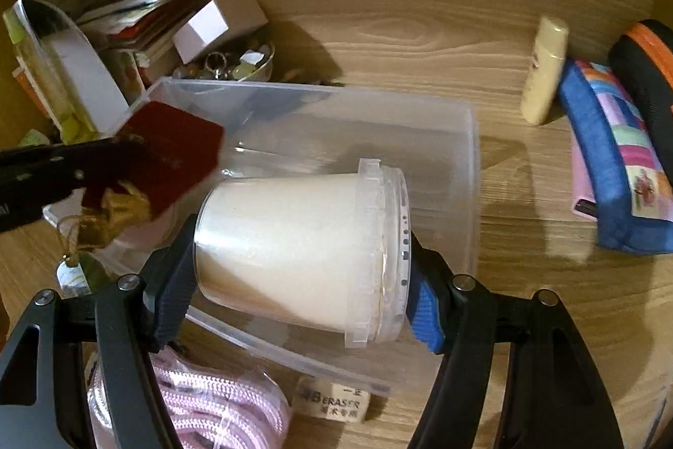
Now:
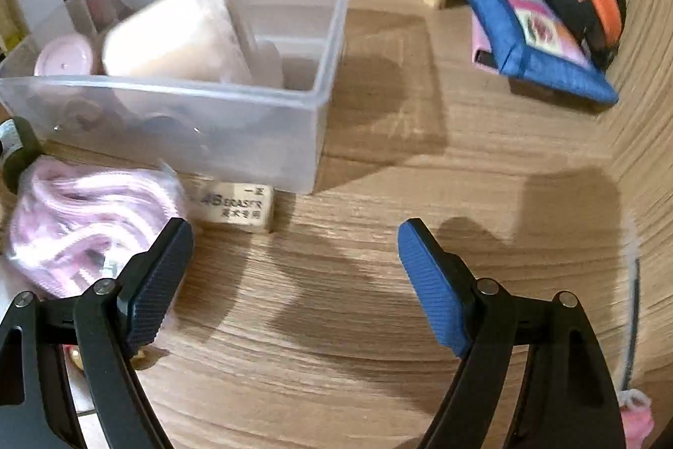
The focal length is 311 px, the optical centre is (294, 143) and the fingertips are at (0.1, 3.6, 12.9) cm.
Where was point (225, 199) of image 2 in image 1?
[324, 397]
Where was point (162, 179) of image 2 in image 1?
[266, 393]
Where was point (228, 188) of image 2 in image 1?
[326, 386]
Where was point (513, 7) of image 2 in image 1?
[624, 163]
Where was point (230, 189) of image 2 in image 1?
[329, 387]
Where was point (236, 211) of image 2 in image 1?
[334, 409]
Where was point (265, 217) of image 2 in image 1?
[362, 416]
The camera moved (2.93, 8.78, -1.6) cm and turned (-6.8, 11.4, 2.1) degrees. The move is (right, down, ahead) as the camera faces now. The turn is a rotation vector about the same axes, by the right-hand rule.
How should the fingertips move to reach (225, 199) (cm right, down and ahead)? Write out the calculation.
Same point in image 1: (324, 397)
Lens distortion: too large to triangulate
Depth ≈ 15.5 cm
Right of the camera ≈ -3.6 cm
Down from the camera ≈ 2.9 cm
Offset = (right, down, depth) - fingertips = (-3.6, 2.9, 15.5) - (0.1, 3.6, 12.9) = (-3.7, -0.7, 2.6) cm
Would the fingertips close on that exact spot? no
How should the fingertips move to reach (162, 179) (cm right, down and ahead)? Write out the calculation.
Same point in image 1: (266, 393)
Lens distortion: too large to triangulate
Depth ≈ 13.5 cm
Right of the camera ≈ -6.2 cm
Down from the camera ≈ 1.7 cm
Offset = (right, down, depth) - fingertips = (-6.2, 1.7, 13.5) - (0.1, 3.6, 12.9) = (-6.3, -1.9, 0.6) cm
Would the fingertips close on that exact spot? no
